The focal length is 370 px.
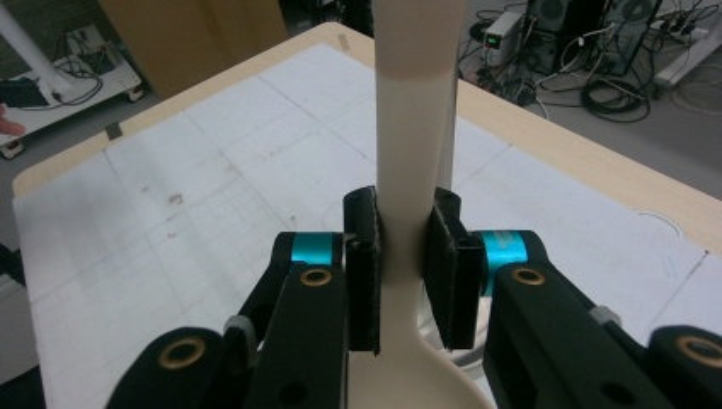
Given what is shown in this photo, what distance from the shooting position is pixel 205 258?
38.2 centimetres

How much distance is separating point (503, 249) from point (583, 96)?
166.0 centimetres

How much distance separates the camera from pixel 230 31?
1806 millimetres

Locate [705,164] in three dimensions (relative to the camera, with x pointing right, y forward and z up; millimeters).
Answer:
(1112, 1185, 127)

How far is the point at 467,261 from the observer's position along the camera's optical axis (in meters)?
0.07

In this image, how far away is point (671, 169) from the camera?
1.19 meters

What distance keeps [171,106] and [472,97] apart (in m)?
0.47

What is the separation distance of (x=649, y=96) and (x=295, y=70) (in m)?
1.47

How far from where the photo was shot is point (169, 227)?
1.363ft

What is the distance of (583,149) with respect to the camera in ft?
1.42

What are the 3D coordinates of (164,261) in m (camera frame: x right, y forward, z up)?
(-0.206, 0.386, -0.060)

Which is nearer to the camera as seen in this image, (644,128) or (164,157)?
(164,157)

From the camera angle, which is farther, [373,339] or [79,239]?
[79,239]

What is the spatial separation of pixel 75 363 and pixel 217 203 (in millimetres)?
196

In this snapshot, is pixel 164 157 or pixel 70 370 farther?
pixel 164 157

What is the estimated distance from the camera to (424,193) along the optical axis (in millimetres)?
86

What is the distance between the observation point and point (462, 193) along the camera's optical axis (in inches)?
15.47
